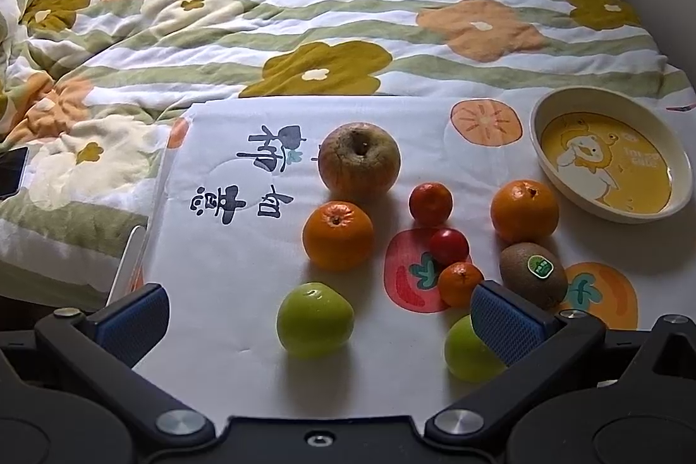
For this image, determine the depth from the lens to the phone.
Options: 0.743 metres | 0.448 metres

0.743 metres

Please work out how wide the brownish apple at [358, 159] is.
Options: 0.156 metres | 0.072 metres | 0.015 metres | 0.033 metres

0.072 metres

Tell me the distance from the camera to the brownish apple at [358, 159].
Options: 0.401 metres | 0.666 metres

0.401 metres

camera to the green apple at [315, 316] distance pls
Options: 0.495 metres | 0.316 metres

0.316 metres

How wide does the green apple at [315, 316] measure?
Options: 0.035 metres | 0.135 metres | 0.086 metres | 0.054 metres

0.054 metres

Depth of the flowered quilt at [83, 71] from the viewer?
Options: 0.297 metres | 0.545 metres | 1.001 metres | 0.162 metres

1.001 metres

